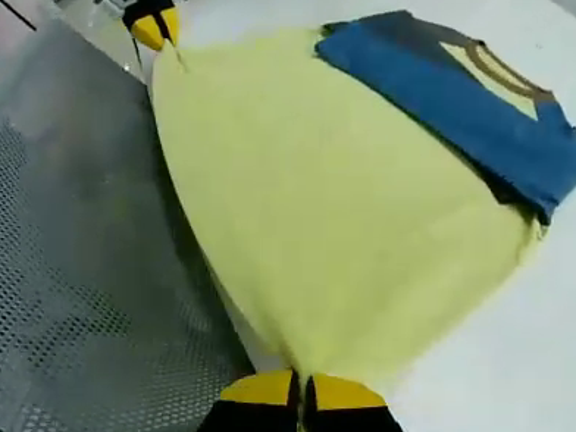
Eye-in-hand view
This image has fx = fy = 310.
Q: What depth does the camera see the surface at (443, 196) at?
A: 0.208 m
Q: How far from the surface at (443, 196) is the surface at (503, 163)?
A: 0.072 m
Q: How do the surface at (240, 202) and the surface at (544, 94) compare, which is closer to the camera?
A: The surface at (240, 202)
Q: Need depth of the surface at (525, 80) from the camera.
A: 0.284 m
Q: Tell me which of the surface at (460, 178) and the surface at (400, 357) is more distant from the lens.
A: The surface at (460, 178)
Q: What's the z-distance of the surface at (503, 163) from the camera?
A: 0.212 m
